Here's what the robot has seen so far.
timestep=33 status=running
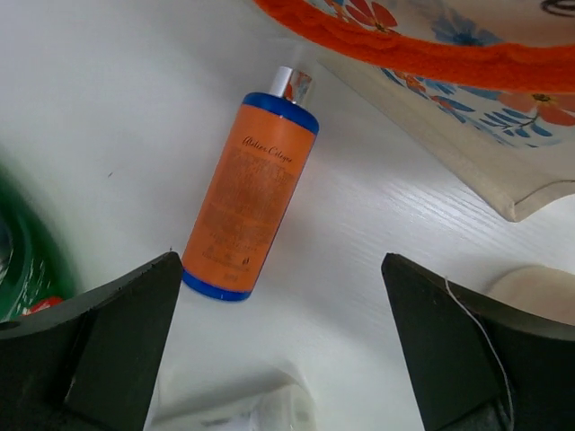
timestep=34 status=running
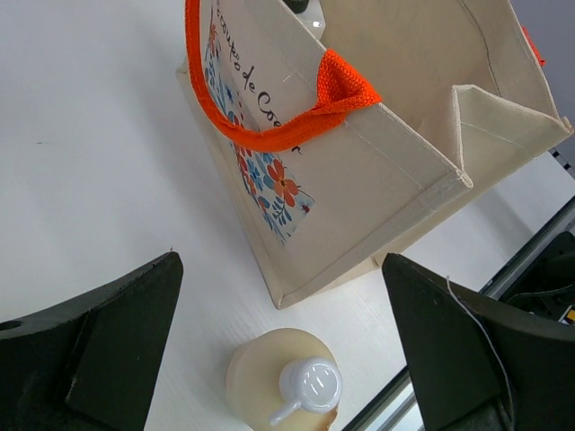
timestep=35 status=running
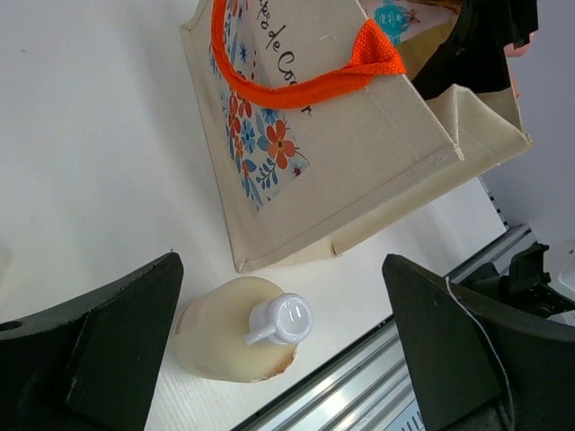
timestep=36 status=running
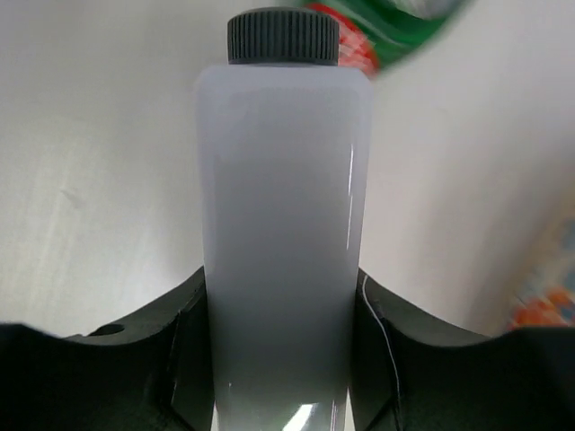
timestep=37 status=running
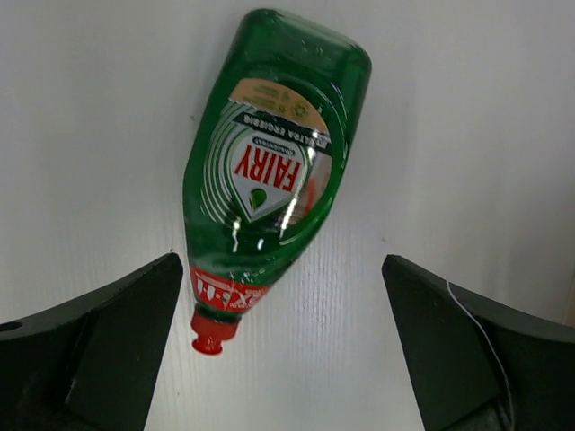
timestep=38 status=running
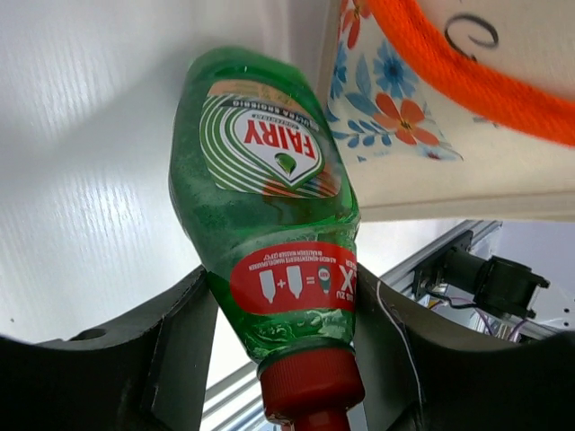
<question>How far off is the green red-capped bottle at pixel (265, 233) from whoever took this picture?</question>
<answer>11.9cm</answer>
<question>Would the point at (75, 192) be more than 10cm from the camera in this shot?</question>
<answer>Yes</answer>
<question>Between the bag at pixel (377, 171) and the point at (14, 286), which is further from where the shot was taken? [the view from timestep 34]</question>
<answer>The point at (14, 286)</answer>
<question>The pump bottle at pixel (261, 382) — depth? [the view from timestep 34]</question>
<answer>23.1cm</answer>
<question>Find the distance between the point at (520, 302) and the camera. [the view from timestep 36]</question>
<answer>33.3cm</answer>
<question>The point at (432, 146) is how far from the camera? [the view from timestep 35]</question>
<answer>20.3cm</answer>
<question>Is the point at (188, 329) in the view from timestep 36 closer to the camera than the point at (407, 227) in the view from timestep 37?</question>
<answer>Yes</answer>
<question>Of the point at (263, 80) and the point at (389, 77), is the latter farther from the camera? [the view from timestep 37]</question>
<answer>Yes</answer>
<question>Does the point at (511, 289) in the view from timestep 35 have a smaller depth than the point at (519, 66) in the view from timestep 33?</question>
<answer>No</answer>
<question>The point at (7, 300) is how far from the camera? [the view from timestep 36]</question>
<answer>19.0cm</answer>
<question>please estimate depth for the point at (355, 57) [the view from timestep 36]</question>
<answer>18.9cm</answer>
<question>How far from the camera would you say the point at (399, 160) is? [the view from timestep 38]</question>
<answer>23.4cm</answer>
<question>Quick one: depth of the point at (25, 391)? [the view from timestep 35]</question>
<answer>6.1cm</answer>
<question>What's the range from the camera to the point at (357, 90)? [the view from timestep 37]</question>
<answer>20.3cm</answer>
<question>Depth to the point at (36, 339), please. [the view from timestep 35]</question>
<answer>6.4cm</answer>
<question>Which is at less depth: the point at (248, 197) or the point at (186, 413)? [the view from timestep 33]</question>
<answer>The point at (248, 197)</answer>
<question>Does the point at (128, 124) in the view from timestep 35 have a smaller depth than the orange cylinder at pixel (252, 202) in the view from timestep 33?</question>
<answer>No</answer>
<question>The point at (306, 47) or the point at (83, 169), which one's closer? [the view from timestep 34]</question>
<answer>The point at (306, 47)</answer>
